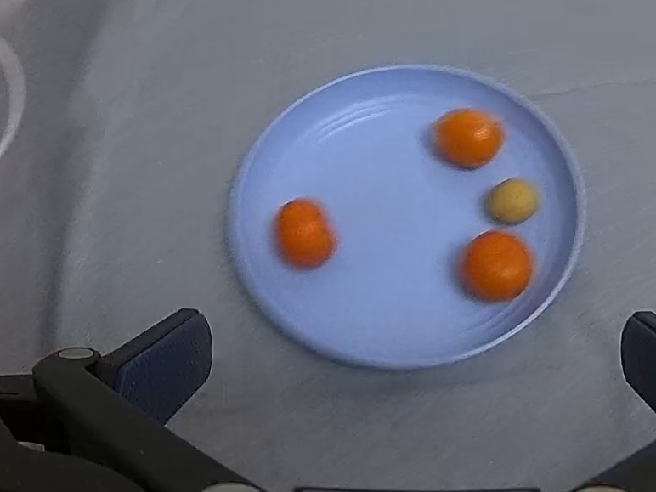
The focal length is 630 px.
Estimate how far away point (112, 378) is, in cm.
9.3
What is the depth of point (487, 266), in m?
0.319
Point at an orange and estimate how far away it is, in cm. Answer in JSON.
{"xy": [498, 265], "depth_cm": 31.8}
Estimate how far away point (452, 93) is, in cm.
39.8
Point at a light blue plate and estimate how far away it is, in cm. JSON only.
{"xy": [352, 146], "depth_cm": 38.9}
